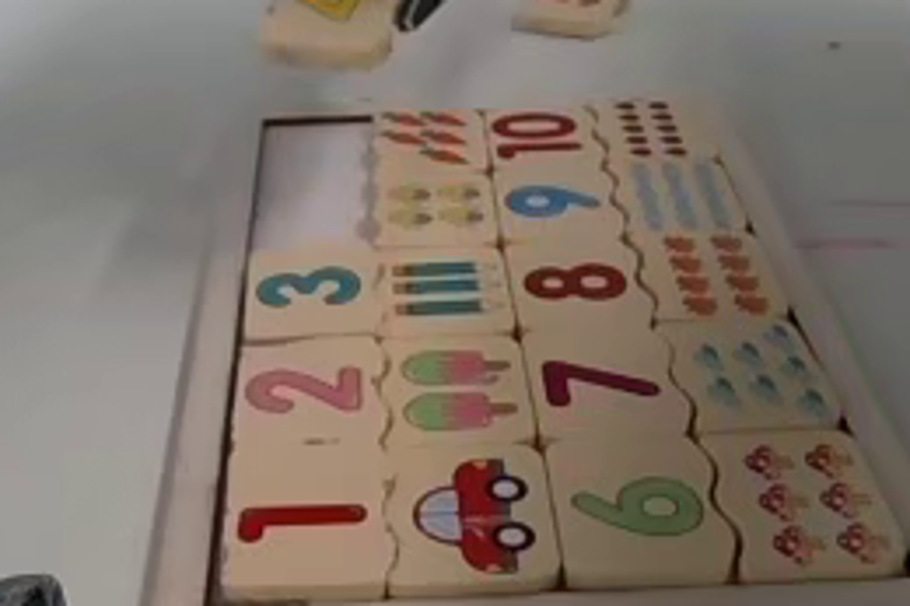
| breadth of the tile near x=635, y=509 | 2.7 cm |
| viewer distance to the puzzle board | 25.7 cm |
